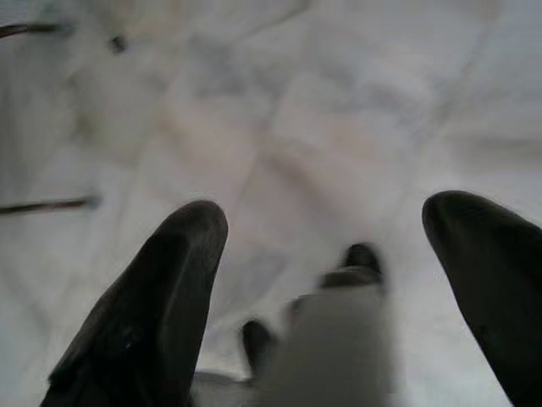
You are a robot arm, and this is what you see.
The spot at pixel (45, 199) is at a depth of 91 cm.
The distance from the camera to the spot at pixel (443, 96) is 59 cm.
Of the spot at pixel (221, 245) and the spot at pixel (30, 223), the one in front from the camera's view is the spot at pixel (221, 245).
From the spot at pixel (267, 30) to the spot at pixel (89, 159) it is 55 cm.
